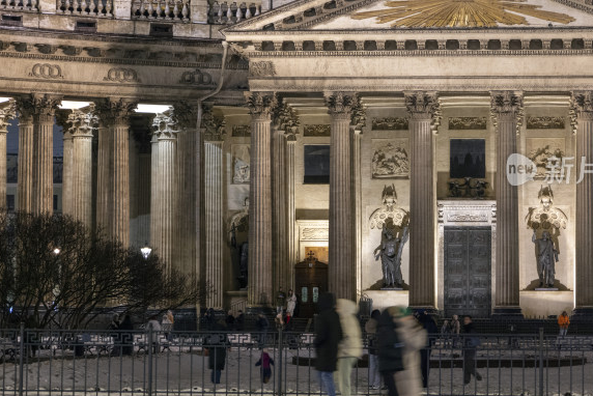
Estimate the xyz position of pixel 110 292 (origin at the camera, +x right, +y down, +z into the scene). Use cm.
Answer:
(-556, 283, 4304)

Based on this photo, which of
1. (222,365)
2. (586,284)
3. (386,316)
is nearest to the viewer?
(386,316)

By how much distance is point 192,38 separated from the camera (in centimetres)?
5409

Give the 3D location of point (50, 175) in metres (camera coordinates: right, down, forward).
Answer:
(-9.01, -0.82, 52.72)

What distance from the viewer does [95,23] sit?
54.0m

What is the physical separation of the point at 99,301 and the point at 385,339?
20.5m

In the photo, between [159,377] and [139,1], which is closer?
[159,377]

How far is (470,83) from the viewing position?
168 ft

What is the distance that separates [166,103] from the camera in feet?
179

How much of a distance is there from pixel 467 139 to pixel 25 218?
2073cm

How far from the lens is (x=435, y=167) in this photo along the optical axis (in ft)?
184

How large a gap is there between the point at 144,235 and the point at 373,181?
377 inches

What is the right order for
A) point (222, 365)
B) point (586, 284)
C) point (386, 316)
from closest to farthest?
1. point (386, 316)
2. point (222, 365)
3. point (586, 284)

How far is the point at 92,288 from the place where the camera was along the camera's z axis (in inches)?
1645

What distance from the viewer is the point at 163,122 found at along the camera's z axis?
5536 centimetres

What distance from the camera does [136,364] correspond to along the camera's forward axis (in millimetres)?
31881

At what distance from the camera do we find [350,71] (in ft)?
169

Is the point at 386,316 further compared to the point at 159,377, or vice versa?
the point at 159,377

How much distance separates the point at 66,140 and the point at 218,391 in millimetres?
29840

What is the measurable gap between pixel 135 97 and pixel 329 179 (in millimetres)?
8186

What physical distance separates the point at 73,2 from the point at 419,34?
1375cm

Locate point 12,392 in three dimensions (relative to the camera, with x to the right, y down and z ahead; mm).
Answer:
(-5467, 3747, 27868)
